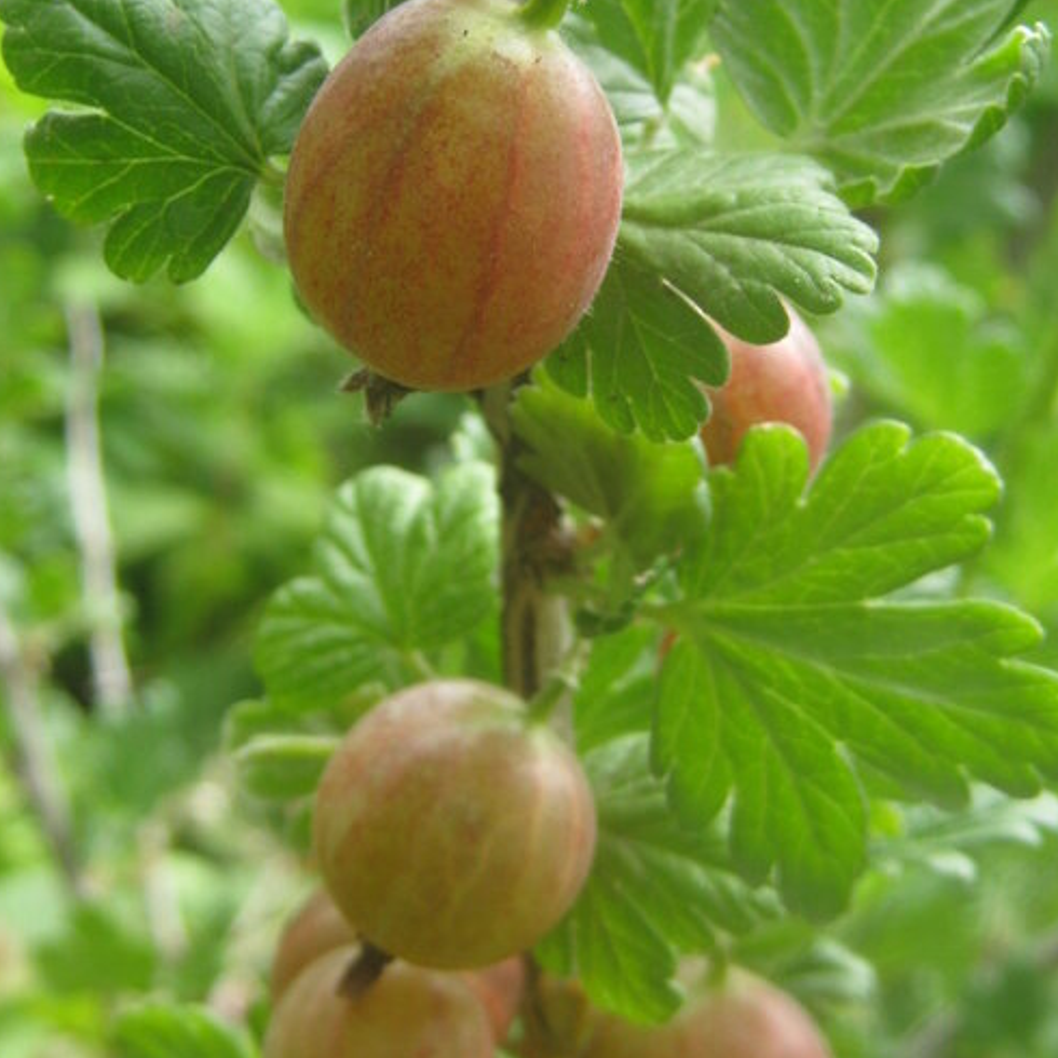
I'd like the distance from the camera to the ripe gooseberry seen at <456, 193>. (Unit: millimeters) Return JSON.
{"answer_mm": 128}

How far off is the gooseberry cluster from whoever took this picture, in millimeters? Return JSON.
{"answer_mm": 139}

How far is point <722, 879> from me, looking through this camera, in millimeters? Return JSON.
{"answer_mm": 150}

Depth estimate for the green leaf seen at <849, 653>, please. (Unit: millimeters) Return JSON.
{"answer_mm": 146}

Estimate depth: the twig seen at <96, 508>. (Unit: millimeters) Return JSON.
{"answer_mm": 321}

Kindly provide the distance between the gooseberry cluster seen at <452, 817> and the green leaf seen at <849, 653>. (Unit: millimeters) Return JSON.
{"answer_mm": 24}

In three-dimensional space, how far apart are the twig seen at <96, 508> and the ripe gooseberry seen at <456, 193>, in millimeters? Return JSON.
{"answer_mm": 200}

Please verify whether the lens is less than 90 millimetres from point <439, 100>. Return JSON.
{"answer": false}

